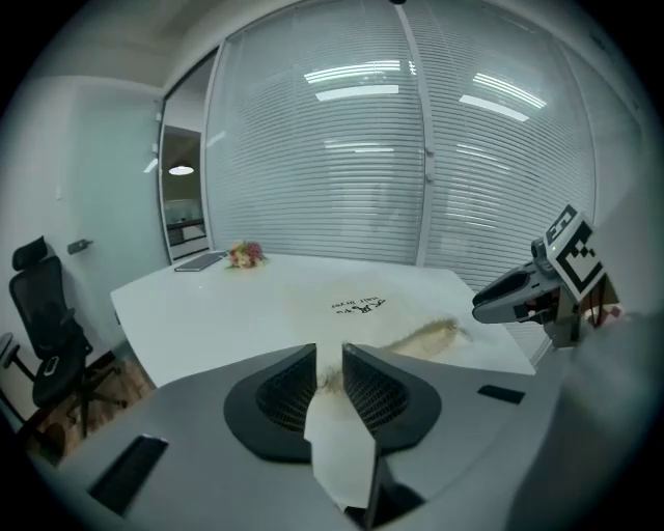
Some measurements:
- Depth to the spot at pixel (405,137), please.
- about 0.434 meters
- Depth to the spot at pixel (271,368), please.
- about 0.070 meters
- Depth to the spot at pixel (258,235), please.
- about 0.723 meters
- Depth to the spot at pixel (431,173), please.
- about 0.444 meters
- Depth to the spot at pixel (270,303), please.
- about 0.328 meters
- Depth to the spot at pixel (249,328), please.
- about 0.250 meters
